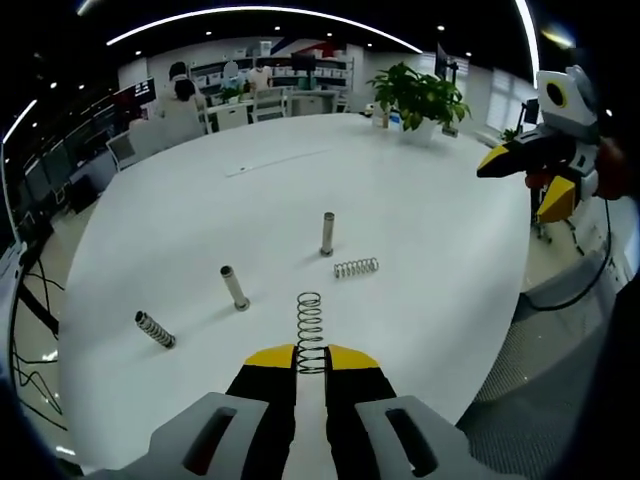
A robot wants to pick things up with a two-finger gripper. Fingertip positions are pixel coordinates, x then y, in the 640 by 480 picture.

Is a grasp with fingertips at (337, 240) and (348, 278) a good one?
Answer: No

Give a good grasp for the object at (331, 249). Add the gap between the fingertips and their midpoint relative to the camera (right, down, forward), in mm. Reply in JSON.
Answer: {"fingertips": [[312, 238], [342, 234]], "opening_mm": 37, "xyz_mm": [15, -15, 248]}

